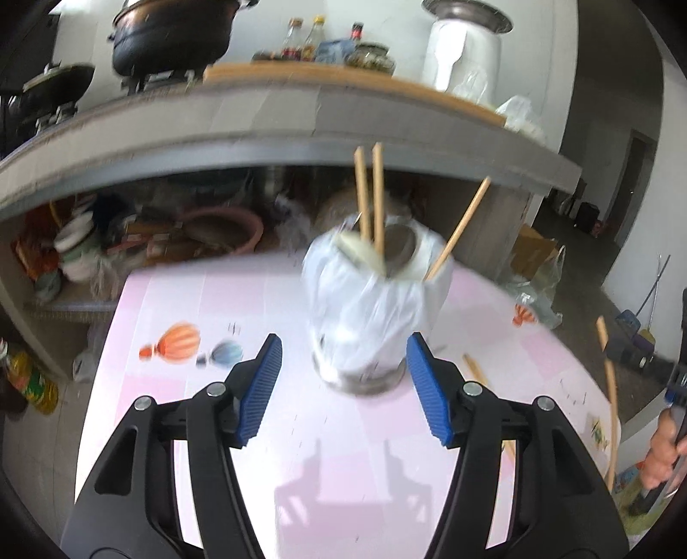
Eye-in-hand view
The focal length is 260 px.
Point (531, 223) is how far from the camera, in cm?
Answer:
125.7 cm
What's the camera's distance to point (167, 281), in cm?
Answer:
35.4 cm
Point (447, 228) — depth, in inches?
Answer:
24.8 in
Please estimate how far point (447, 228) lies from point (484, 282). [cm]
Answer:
19.6 cm
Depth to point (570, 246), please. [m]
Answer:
2.267 m
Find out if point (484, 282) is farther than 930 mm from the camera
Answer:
nope
